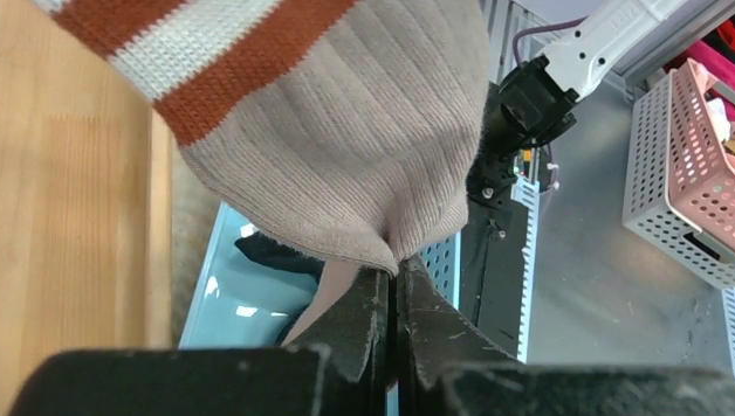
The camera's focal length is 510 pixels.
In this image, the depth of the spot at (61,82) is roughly 46 cm.
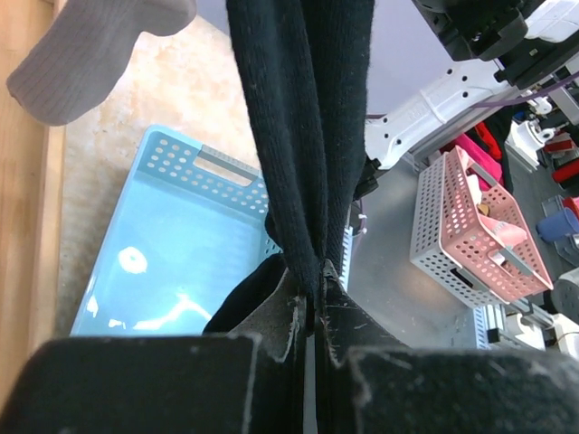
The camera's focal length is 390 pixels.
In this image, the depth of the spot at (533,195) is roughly 371 cm.
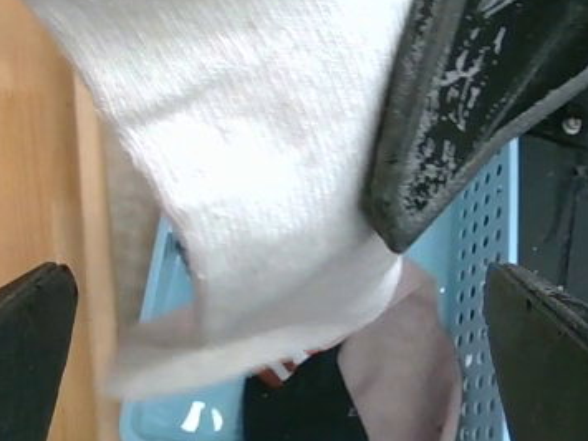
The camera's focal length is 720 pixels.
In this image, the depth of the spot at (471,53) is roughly 11 cm.
